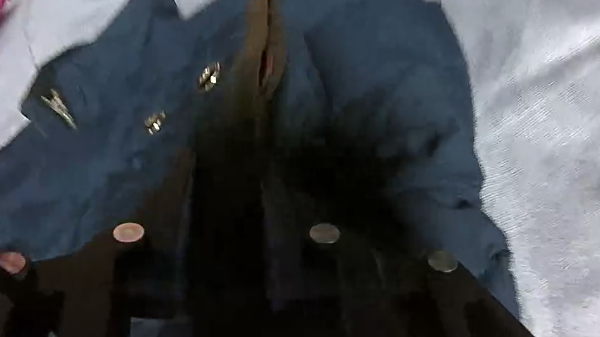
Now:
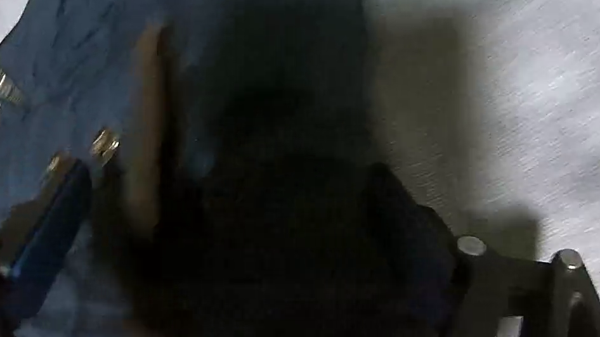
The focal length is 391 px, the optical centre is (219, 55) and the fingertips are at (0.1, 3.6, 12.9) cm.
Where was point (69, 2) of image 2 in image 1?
[156, 38]
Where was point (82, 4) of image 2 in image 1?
[171, 44]
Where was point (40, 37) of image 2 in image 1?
[117, 63]
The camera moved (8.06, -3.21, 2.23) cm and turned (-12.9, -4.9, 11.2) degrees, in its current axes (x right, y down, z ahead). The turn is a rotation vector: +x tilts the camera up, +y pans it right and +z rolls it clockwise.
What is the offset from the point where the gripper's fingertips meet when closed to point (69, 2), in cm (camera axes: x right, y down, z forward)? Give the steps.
Same point in image 1: (156, 38)
Lens distortion: too large to triangulate
Depth by eye: about 27.4 cm
Right of the camera: about -11.2 cm
Down from the camera: about -3.9 cm
From the fingertips = (right, down, depth) - fingertips = (-11.2, -3.9, 27.4) - (0.1, 3.6, 12.9) = (-11.3, -7.5, 14.5) cm
If I closed now, would that point be between the fingertips? no
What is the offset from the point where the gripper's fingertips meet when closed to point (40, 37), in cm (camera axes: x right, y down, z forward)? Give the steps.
Same point in image 1: (117, 63)
Lens distortion: too large to triangulate
Depth by eye: about 28.3 cm
Right of the camera: about -14.0 cm
Down from the camera: about -1.4 cm
From the fingertips = (right, down, depth) - fingertips = (-14.0, -1.4, 28.3) - (0.1, 3.6, 12.9) = (-14.1, -5.0, 15.4) cm
If I closed now, would that point be between the fingertips? no
